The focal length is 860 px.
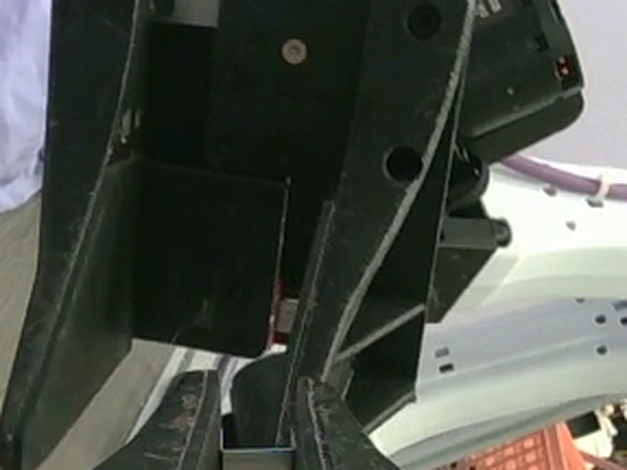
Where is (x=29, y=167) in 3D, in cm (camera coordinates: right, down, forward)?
(-18.0, -4.3, 53.8)

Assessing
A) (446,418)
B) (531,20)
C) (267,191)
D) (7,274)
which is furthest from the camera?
(7,274)

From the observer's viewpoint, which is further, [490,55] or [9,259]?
[9,259]

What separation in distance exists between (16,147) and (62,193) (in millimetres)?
333

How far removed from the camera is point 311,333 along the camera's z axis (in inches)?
6.68

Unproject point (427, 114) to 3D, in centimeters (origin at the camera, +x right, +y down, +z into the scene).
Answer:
(2.5, -2.6, 19.1)

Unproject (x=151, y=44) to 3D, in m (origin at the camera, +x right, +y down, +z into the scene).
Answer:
(-0.042, -0.049, 0.222)

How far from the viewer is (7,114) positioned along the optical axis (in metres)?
0.48

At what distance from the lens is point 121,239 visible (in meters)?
0.21

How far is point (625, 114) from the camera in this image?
29.58 inches

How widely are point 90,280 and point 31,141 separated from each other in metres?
0.34

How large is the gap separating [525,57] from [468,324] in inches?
9.76

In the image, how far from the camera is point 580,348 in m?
0.47

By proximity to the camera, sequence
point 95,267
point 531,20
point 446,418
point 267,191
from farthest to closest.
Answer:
point 446,418, point 531,20, point 267,191, point 95,267

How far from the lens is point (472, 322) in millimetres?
498

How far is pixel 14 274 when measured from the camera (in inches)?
21.27

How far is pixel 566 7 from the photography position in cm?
71.8

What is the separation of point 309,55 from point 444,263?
0.15m

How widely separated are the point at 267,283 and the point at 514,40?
115 mm

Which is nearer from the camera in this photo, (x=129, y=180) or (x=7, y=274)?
(x=129, y=180)

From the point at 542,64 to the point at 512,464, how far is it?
733 millimetres

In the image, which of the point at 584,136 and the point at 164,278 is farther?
the point at 584,136

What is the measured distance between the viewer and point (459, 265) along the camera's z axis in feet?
1.13
